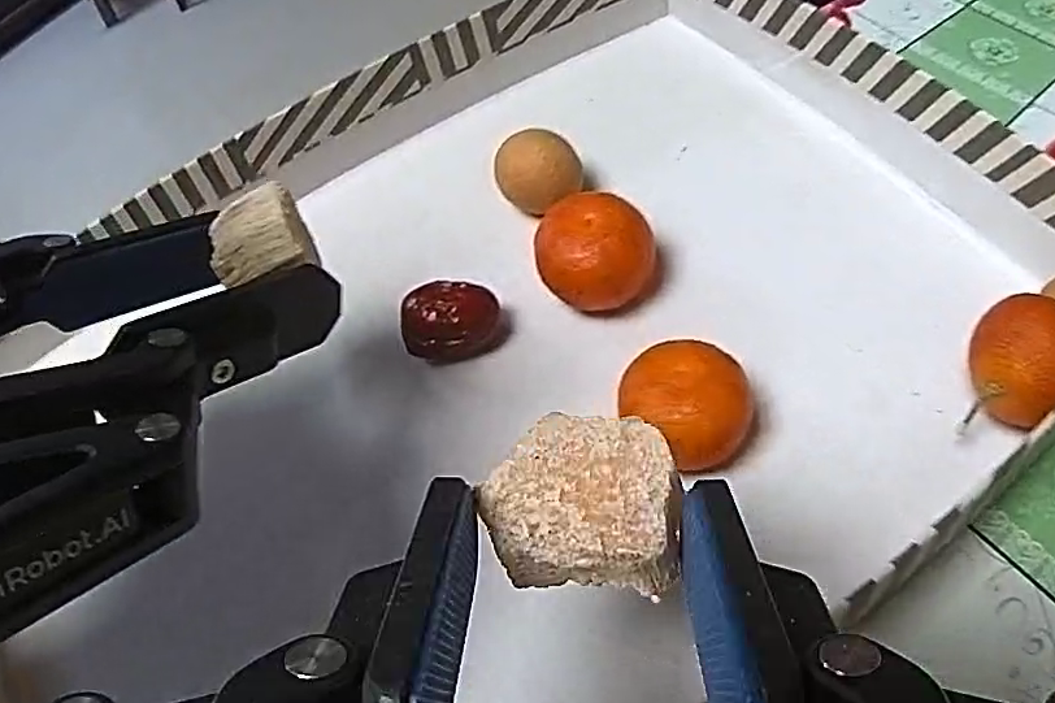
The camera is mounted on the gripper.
If a box is put right beside the orange fruit @ (690, 390) on its right-hand side in the picture, is it horizontally closer to the red date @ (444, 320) than the orange fruit @ (690, 390) is? no
If the picture were mirrored vertically, on which side of the orange fruit @ (690, 390) would the red date show up, right or left? left
Should someone behind the camera, looking the same way, grab the tray @ (842, 215) with their left or right hand to avoid reaching across their body? right
